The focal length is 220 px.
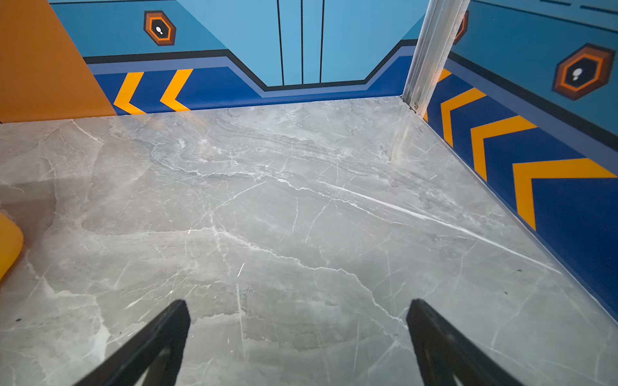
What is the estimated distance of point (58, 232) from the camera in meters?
0.22

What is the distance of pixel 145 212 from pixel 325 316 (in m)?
0.21

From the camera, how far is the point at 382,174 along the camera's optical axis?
0.27 m

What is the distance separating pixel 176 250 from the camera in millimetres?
207

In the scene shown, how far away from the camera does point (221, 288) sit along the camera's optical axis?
7.23 inches

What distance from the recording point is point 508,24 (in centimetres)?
27.5

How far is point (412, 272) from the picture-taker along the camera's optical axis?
19.1 centimetres

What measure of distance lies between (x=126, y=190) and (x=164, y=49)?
241mm

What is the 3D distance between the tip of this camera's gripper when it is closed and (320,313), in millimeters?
88

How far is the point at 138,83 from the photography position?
1.271 ft

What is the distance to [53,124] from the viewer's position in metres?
0.36

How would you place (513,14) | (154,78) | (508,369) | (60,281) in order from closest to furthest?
(508,369)
(60,281)
(513,14)
(154,78)

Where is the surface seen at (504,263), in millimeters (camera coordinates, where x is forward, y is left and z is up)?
(197, -183, -64)

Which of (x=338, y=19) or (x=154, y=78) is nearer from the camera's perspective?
(x=338, y=19)

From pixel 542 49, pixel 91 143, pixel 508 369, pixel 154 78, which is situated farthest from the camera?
pixel 154 78

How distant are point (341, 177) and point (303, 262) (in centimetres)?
11.7

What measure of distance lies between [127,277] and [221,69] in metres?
0.34

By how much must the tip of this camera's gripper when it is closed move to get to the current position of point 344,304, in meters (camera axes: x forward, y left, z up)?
(0.080, -0.035, -0.038)

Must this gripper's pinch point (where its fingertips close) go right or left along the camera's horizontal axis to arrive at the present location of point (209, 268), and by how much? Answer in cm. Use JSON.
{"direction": "left", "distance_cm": 8.3}

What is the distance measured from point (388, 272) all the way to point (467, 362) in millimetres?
131

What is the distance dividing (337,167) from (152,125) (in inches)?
12.20

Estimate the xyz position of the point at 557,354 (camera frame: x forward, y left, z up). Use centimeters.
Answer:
(15.2, -17.9, -11.0)

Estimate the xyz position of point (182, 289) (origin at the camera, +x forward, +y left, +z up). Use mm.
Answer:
(182, 101, -80)

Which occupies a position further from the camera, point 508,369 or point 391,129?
point 391,129

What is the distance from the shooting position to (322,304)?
0.17 m

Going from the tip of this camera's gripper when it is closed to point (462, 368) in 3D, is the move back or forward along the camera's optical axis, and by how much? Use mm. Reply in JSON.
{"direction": "back", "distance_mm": 28}

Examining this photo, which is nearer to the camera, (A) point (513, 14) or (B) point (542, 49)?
(B) point (542, 49)
